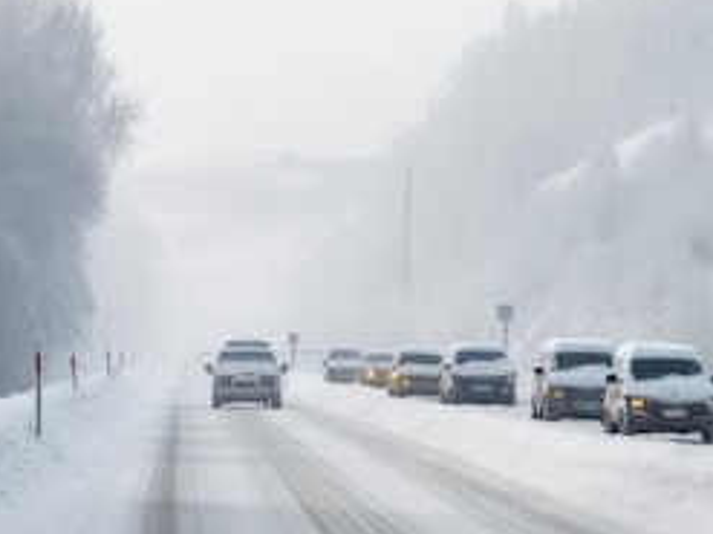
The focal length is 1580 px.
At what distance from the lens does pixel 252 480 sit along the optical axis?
23.5 m

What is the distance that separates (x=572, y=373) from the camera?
39.0 m

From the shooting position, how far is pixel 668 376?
102 feet

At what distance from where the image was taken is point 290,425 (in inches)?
1626

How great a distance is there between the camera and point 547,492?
21873 millimetres

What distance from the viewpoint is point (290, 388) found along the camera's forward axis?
80807 mm

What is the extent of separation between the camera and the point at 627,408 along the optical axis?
30.5 meters

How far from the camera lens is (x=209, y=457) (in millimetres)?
29017

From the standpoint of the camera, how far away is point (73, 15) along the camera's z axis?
44971 mm
